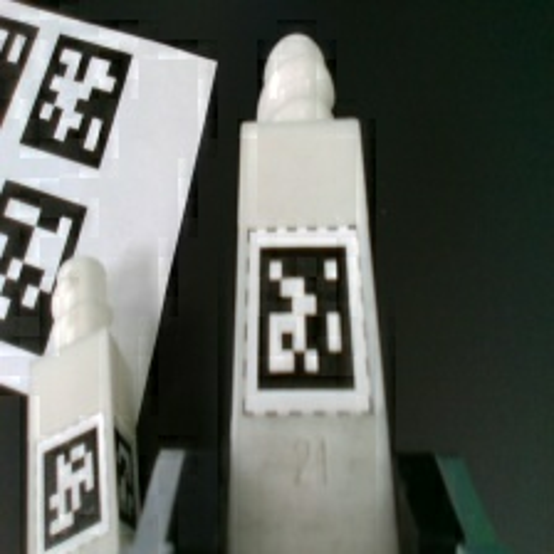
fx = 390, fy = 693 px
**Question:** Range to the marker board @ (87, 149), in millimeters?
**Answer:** Looks like 211 mm.

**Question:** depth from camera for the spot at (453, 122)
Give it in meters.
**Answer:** The spot at (453, 122) sits about 0.221 m away.

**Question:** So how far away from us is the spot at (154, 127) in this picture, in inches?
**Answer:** It's about 8.5 in away.

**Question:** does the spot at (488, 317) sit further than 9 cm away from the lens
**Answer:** yes

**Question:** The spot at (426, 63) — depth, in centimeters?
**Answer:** About 23.2 cm.

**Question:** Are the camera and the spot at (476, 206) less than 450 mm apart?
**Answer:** yes

